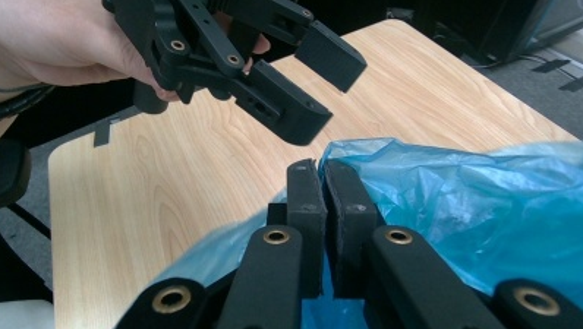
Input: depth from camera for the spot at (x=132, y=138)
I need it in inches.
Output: The distance between the lens and the spot at (x=132, y=138) is 17.6 inches.
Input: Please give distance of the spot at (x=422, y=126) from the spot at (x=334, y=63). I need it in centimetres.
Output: As the crow flies, the spot at (x=422, y=126) to the spot at (x=334, y=63) is 26.3 centimetres.
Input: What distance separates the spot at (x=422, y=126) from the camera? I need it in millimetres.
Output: The estimated depth of the spot at (x=422, y=126) from the camera is 409 millimetres.
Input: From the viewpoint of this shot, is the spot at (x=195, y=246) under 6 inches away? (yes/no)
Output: no
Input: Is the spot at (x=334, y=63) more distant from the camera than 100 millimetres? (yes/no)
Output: yes
